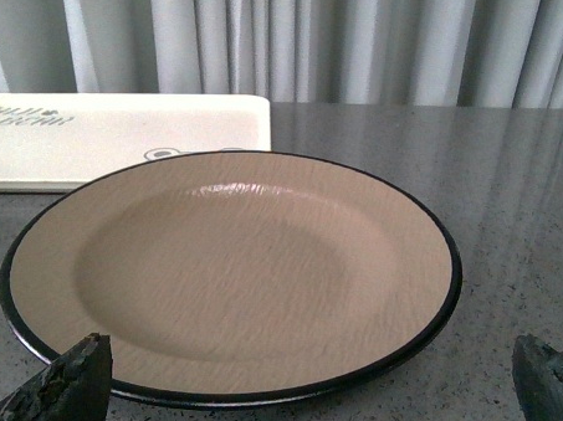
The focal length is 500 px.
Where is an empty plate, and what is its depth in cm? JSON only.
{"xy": [409, 332], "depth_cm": 19.5}
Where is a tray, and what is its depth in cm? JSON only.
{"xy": [64, 139], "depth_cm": 52.2}
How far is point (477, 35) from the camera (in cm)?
62.6
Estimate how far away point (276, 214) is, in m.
0.323
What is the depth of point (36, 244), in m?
0.251
